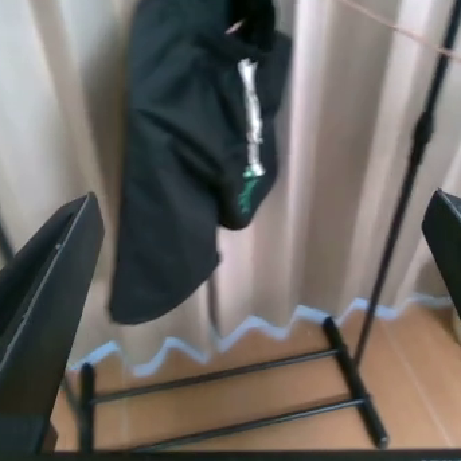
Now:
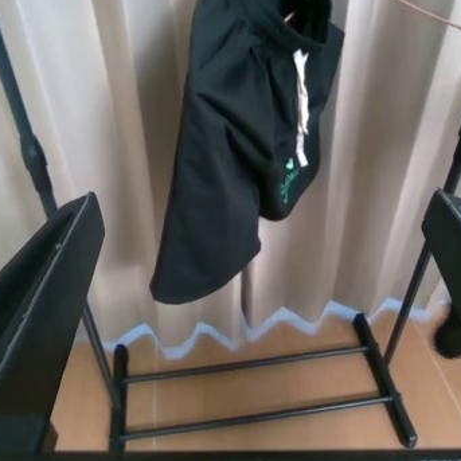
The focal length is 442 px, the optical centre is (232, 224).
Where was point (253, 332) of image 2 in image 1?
[223, 342]
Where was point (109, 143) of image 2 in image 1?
[60, 158]
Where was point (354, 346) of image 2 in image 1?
[324, 349]
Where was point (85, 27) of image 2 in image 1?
[26, 40]
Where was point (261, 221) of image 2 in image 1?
[220, 231]
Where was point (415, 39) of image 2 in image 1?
[366, 44]
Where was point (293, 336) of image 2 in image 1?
[264, 344]
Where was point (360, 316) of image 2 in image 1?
[329, 319]
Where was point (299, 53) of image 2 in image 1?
[244, 62]
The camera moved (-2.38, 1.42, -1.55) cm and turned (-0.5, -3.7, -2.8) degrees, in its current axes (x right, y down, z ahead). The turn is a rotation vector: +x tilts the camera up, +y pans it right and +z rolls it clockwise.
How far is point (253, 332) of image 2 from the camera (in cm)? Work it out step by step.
Same point in image 1: (223, 342)
Lens distortion: small
With the camera's turn undone = (223, 342) rotated by (0.5, 3.7, 2.8) degrees = (246, 338)
Shift in x = 246 - 253 = -7 px, too small to triangulate
Depth by eye ≈ 136.9 cm
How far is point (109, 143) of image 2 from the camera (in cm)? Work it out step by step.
Same point in image 1: (60, 158)
Lens distortion: small
With the camera's turn undone = (60, 158) rotated by (0.5, 3.7, 2.8) degrees = (95, 148)
Shift in x = 95 - 109 = -14 px
Pixels from centre = 95 - 232 = -137 px
Depth = (focal length × move right - pixels from centre × move ahead) / shift = (442 × (-2.38) - (-137) × (-1.55)) / (-14) = (-1051.96 - 212.35) / (-14) = -1264.31 / (-14) = 90.3 cm
